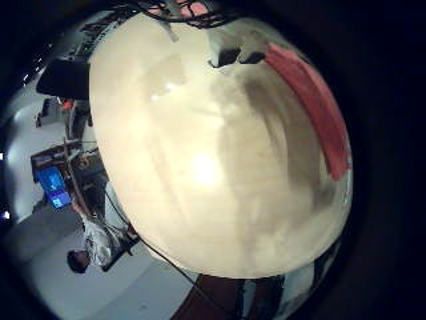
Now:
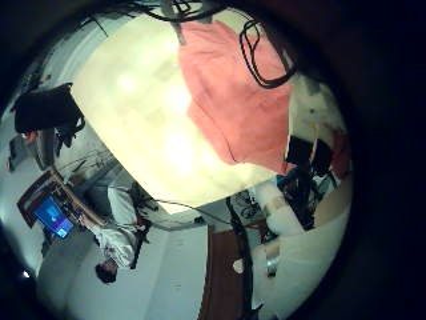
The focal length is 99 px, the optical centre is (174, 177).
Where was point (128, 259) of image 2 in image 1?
[101, 260]
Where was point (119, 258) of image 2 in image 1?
[94, 255]
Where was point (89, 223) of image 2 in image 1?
[78, 208]
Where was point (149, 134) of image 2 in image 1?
[138, 116]
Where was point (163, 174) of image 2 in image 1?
[148, 207]
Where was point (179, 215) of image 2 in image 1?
hidden
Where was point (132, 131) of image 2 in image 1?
[117, 110]
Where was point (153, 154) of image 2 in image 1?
[138, 162]
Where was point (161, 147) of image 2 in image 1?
[154, 152]
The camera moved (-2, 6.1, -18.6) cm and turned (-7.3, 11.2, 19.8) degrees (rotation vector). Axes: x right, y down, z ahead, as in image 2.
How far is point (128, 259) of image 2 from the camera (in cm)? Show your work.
In image 1: (101, 260)
Lens distortion: too large to triangulate
Estimated depth ≈ 78.6 cm
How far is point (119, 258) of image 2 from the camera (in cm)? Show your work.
In image 1: (94, 255)
Lens distortion: too large to triangulate
Estimated depth ≈ 77.9 cm
